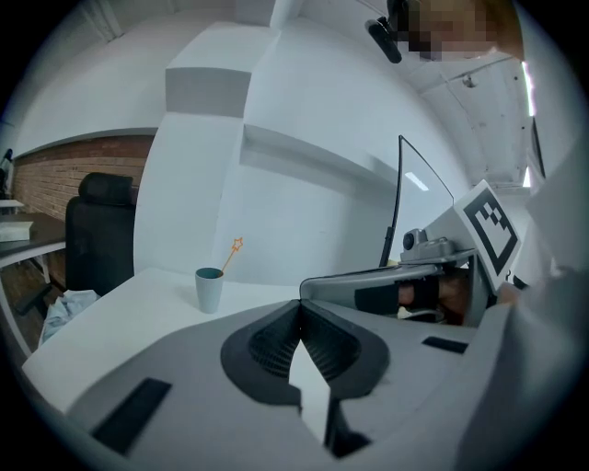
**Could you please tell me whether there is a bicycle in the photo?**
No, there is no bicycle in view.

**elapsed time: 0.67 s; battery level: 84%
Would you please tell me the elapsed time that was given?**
0.67 s

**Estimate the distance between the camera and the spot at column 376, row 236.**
roughly 40.2 inches

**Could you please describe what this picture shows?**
A wide-angle view past a grey gripper shows a white table holding a cup with an orange star-tipped stick in it, with a black office chair to the left and a second device with a black-and-white marker to the right.

